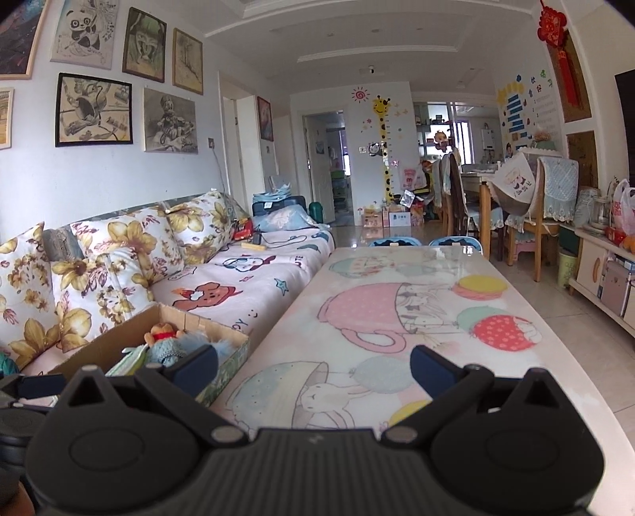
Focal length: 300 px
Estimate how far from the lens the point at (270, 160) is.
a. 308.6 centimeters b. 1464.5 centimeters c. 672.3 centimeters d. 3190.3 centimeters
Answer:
a
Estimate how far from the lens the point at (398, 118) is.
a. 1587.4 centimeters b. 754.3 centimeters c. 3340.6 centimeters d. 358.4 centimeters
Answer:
d
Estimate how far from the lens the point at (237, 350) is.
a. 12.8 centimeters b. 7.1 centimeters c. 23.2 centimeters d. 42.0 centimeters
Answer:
d
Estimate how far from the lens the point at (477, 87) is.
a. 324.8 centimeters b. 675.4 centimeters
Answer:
a
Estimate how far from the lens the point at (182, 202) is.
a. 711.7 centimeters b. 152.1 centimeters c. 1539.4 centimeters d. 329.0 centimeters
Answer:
b
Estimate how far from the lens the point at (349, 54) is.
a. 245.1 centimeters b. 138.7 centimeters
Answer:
a
